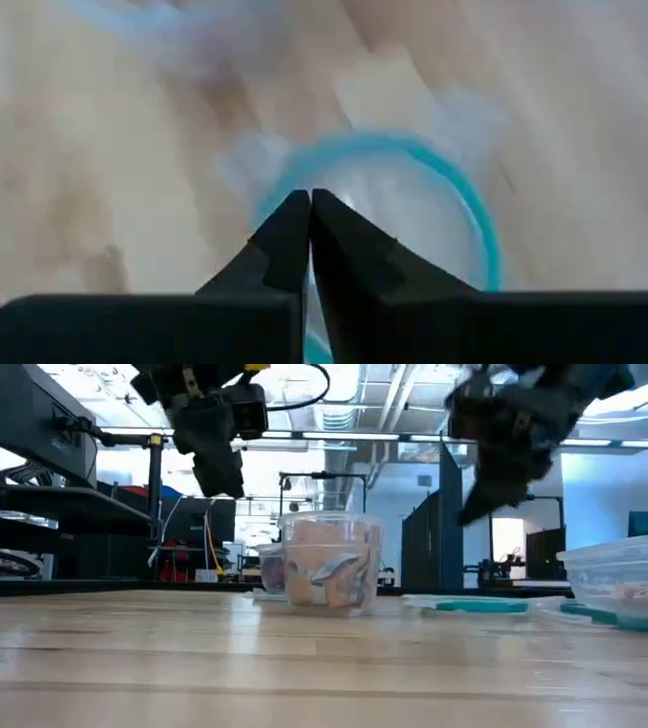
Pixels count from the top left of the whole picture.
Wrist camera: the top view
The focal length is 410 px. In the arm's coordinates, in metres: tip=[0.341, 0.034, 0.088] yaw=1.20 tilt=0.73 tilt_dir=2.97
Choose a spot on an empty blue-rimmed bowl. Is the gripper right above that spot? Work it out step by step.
Empty blue-rimmed bowl: at (407, 195)
Going straight down, the gripper lands at: (330, 244)
Error right in the picture ≈ 0.038 m
Error up in the picture ≈ 0.023 m
Picture right, in the arm's axes = (cos(yaw), sin(yaw)) = (cos(1.20), sin(1.20)) = (0.362, 0.932)
Picture up, in the arm's axes = (-sin(yaw), cos(yaw)) = (-0.932, 0.362)
Move = error right × picture right + error up × picture up = 0.038 × (0.362, 0.932) + 0.023 × (-0.932, 0.362) = (-0.008, 0.044) m
Goal = tip + move = (0.341, 0.034) + (-0.008, 0.044) = (0.333, 0.078) m
Length of the move = √((-0.008)² + 0.044²) = 0.045 m
Lined up (within 0.02 m)? 0.045 ≥ 0.02, so no
